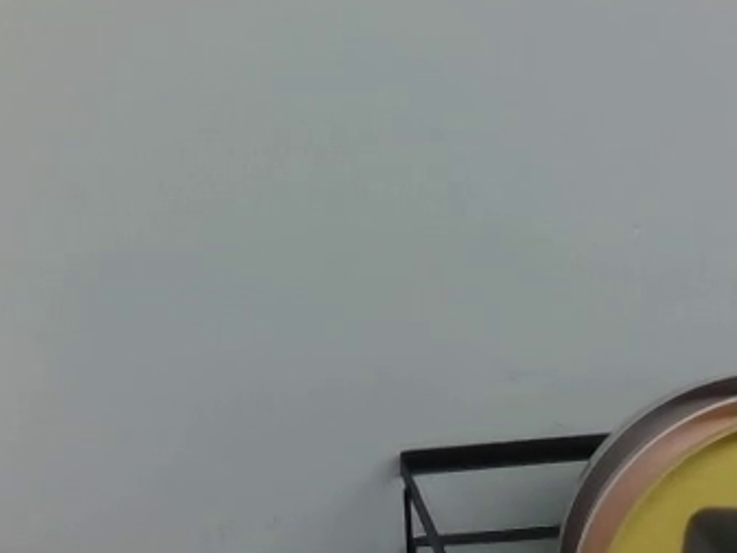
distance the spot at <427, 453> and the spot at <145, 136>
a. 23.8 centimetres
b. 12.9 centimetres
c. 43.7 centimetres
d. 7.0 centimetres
a
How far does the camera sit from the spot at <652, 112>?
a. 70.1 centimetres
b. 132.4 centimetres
a
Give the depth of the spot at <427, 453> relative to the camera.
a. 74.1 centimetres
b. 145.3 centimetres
a
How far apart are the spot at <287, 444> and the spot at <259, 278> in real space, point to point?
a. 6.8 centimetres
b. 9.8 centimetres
b
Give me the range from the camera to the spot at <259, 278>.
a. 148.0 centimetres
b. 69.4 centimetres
b
